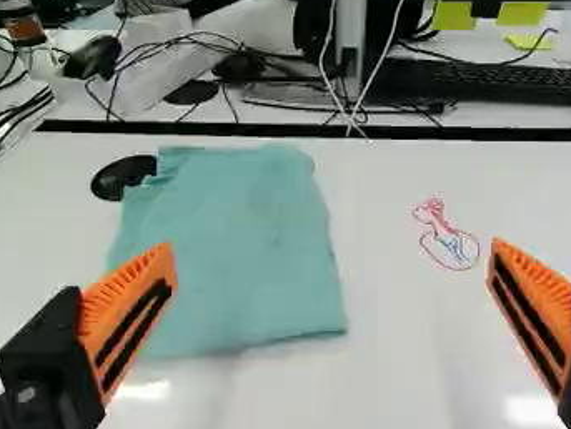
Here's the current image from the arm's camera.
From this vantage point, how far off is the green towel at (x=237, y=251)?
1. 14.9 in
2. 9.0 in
1.
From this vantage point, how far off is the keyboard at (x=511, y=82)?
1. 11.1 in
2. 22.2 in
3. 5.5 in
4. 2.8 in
2.
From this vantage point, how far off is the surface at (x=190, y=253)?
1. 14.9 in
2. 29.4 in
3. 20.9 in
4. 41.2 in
1.
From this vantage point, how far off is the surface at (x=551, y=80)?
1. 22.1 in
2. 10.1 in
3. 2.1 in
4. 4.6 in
1.
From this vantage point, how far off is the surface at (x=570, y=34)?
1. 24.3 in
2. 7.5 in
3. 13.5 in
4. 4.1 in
1.
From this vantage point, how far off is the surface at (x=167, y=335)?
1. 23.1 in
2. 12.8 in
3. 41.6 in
2.
